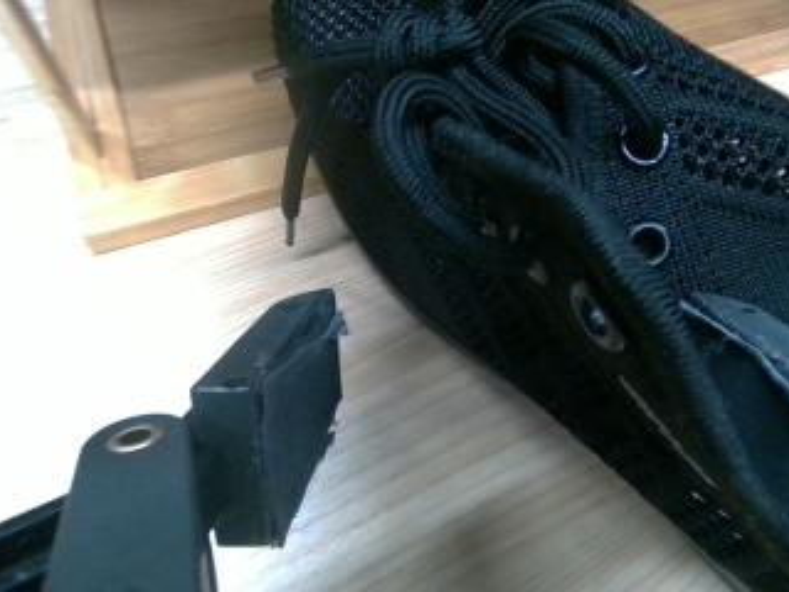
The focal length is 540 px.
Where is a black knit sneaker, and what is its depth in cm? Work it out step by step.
Position in the image: (745, 247)
Opposite edges: (501, 372), (743, 75)
Apparent size = √((743 − 501)² + (372 − 75)²) = 383 px
True size ≈ 10.2 cm
Depth = focal length × true size / apparent size = 540 × 10.2 / 383 = 14.4 cm
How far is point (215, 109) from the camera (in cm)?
22.2
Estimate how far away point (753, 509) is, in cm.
7.6
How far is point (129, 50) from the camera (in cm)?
23.9
